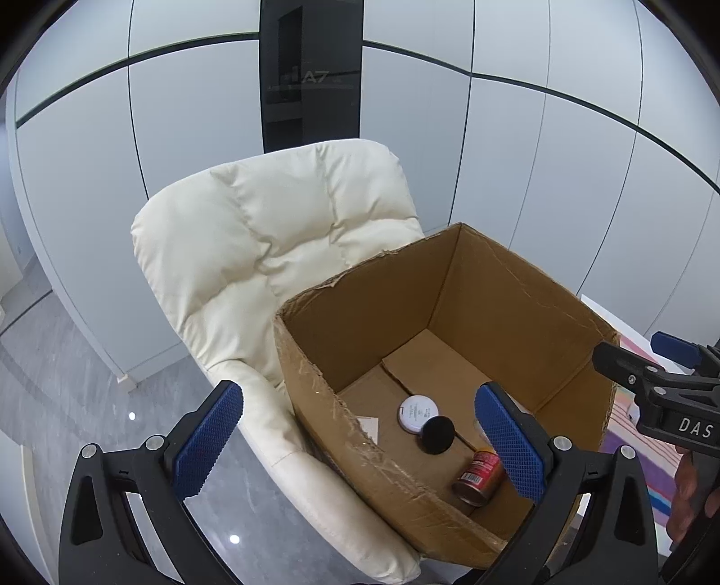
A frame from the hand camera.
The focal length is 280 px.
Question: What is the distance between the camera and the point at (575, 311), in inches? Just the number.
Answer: 10.6

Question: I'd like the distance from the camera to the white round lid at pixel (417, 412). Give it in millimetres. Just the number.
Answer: 356

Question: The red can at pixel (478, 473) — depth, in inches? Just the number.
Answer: 10.3

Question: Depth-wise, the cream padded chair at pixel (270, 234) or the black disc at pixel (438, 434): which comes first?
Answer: black disc

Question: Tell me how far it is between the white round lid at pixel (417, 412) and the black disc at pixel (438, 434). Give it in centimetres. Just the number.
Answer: 4.4

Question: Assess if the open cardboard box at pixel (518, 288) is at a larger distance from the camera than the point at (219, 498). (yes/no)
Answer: No.

